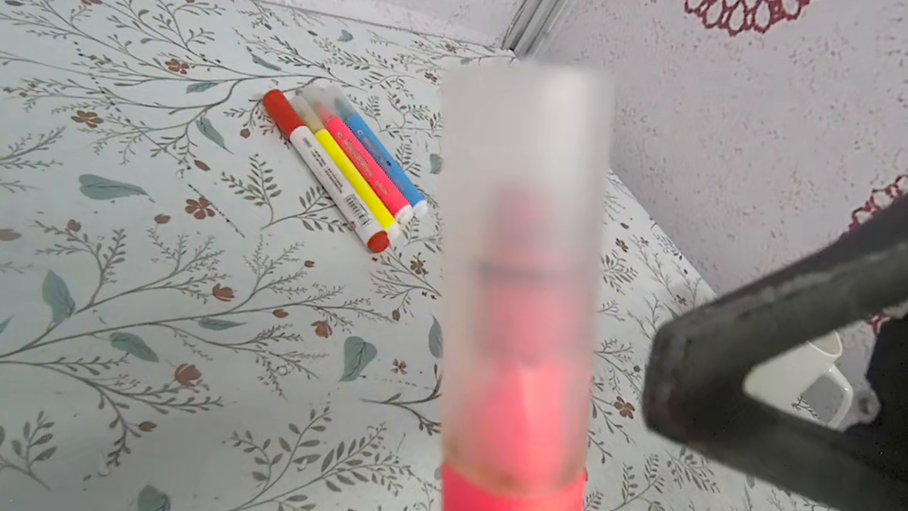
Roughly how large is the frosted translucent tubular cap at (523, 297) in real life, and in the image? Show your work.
Real size: about 3.7 cm
Edge pixels: (520, 493), (527, 62)
Size in the image = sqrt((527 - 520)^2 + (493 - 62)^2) = 431 px
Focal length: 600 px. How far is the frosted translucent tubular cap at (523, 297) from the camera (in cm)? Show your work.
Distance = focal length * real size / size in the image = 600 * 3.7 / 431 = 5.2 cm
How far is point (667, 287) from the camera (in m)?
0.614
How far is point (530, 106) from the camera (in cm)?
5.0
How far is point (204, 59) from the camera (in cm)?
45.0
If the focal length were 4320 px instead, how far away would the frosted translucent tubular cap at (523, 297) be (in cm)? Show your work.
Distance = focal length * real size / size in the image = 4320 * 3.7 / 431 = 37.1 cm
